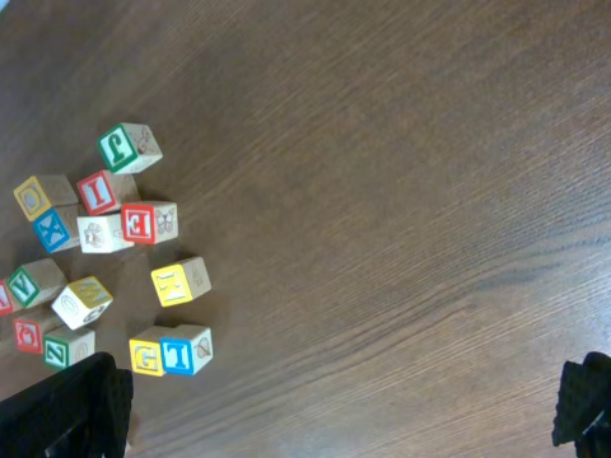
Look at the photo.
To be centred horizontally in the shot, must the green-faced cube seen at (x=127, y=145) move to the right or to the left?

right

For horizontal centring in the photo, must the red-faced cube seen at (x=147, y=216) travel left or right?

right

Hey, if I nudge the gripper 20 inches forward, are the fingertips going to end up past the green-faced cube seen at (x=127, y=145)?

Yes

Which vertical direction in the frame gets the red-faced cube seen at (x=147, y=216) over to the green-faced cube seen at (x=127, y=145)?

up

